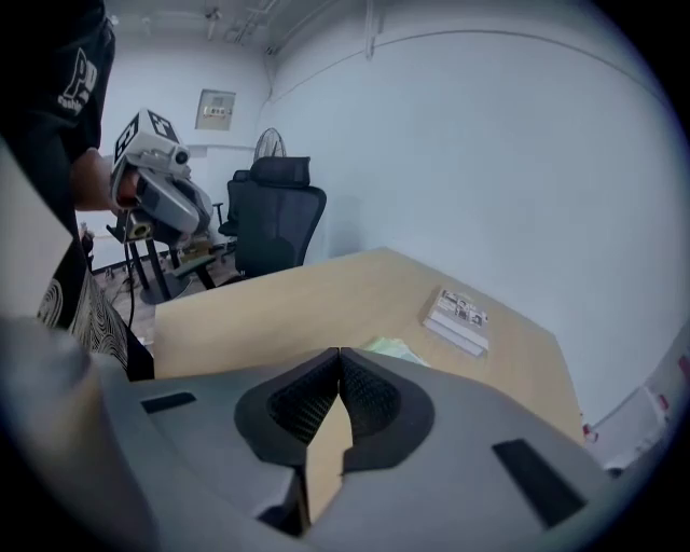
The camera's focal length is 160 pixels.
Query: Is the spot at pixel (395,256) more distant from the camera than 50 cm? (yes/no)
Result: Yes
Query: Is it the spot at pixel (300,376) or the spot at pixel (212,148) that's closer to the camera?
Result: The nearer one is the spot at pixel (300,376).
Query: What's the distance to the spot at pixel (297,278) from the camera position? Give it in cm.
Result: Approximately 49.0 cm.
Query: Figure out whether the spot at pixel (477,207) or the spot at pixel (350,359) is nearer the camera.
Result: That's the spot at pixel (350,359).
Query: Depth of the spot at pixel (481,248) from the viewer? Give it in cm.
Result: Its depth is about 58.9 cm.
